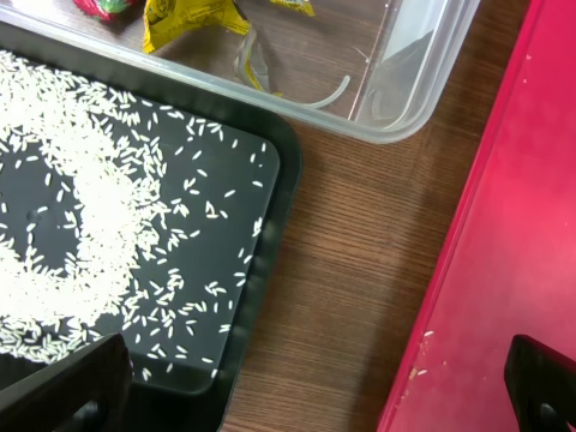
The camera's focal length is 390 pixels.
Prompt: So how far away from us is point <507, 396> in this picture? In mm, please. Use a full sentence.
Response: The camera is separated from point <507, 396> by 255 mm.

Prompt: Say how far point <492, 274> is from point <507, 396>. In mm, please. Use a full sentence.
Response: The straight-line distance between point <492, 274> and point <507, 396> is 89 mm.

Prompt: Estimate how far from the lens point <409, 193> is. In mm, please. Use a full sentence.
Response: In camera coordinates, point <409, 193> has a depth of 239 mm.

